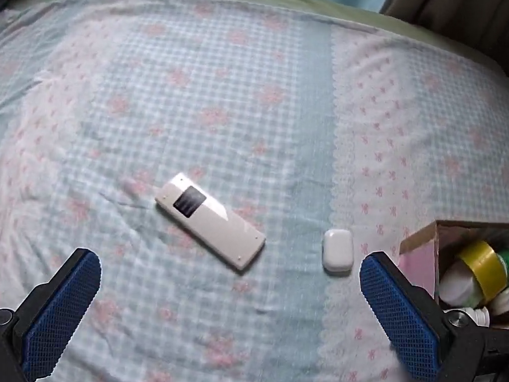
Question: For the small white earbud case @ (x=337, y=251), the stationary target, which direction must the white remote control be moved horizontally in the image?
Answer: right

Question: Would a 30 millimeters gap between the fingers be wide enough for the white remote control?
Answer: Nope

